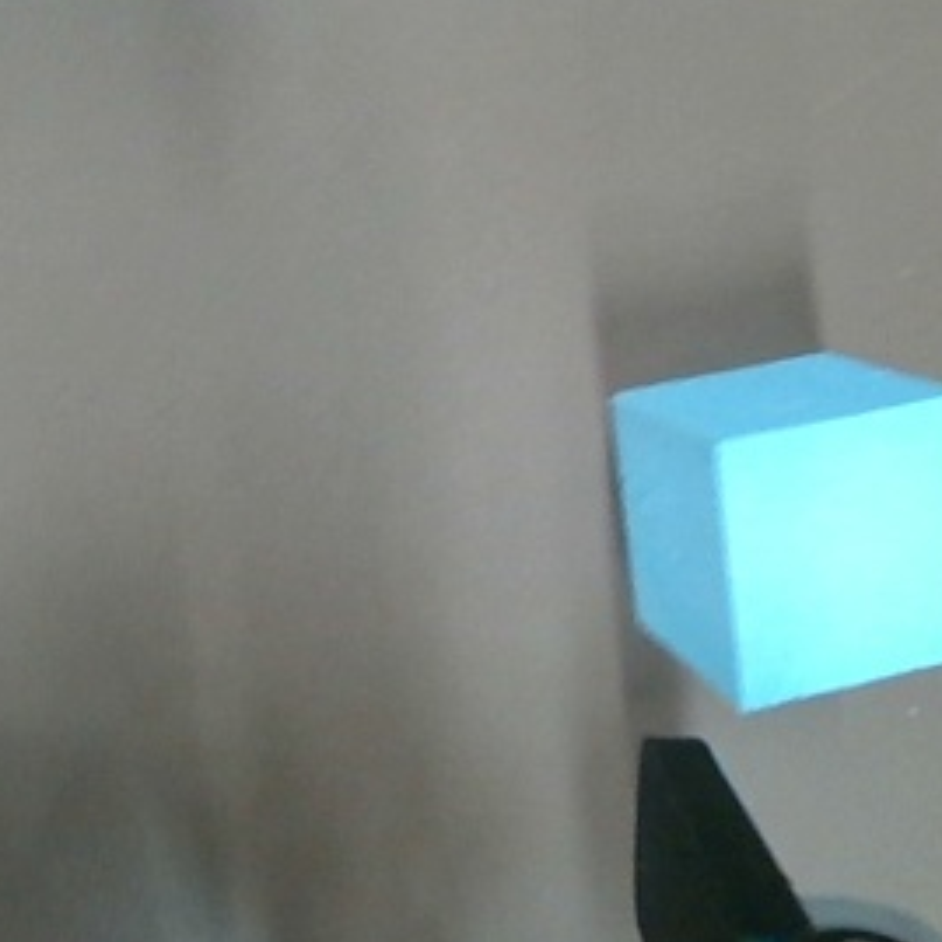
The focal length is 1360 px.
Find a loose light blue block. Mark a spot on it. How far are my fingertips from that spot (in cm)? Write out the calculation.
Where the fingertips would meet: pixel (237, 815), depth ~ 16.4 cm
Loose light blue block: pixel (803, 527), depth ~ 29.1 cm
Ahead = object depth - fingertip depth = 29.1 - 16.4 = 12.7 cm
Right of the fingertips ~ 11.4 cm
Down from the fingertips ~ -1.4 cm
Straight-line distance = sqrt(ahead**2 + right**2 + down**2) = sqrt(12.7**2 + 11.4**2 + (-1.4)**2) = 17.1 cm
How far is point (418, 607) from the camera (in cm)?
34.1
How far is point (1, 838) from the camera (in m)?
0.329
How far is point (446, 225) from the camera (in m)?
0.331
